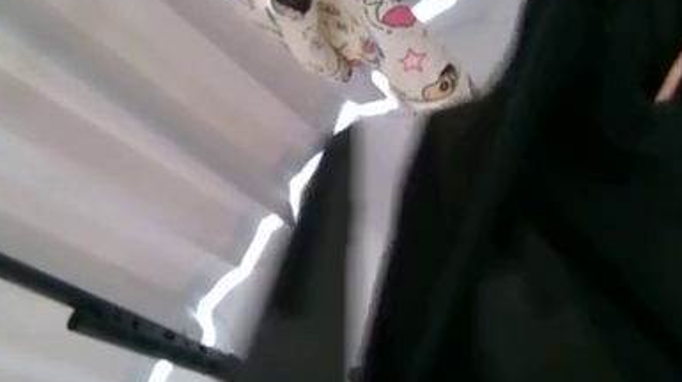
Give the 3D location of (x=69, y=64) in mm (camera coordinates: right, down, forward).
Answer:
(-523, -245, 1097)

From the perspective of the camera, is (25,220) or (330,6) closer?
(330,6)

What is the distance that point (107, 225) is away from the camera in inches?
51.30

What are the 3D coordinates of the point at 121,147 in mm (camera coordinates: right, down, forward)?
(-476, -95, 1247)

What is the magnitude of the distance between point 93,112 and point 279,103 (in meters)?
0.473

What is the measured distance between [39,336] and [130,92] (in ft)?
1.865

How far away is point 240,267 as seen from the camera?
158.9 cm

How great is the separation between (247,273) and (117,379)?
0.406 meters

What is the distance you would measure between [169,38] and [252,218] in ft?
1.864

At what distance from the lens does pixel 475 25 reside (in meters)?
1.496

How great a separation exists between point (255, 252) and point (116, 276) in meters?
0.368

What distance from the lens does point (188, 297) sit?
5.095ft

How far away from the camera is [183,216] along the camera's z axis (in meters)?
1.434

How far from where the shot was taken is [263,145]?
151.2 cm

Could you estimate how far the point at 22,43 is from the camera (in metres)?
1.026

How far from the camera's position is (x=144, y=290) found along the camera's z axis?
144.6 centimetres

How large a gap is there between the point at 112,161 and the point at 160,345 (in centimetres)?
68.4

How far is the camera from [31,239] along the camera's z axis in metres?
1.195

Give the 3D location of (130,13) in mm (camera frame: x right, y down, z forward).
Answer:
(-422, -356, 1131)
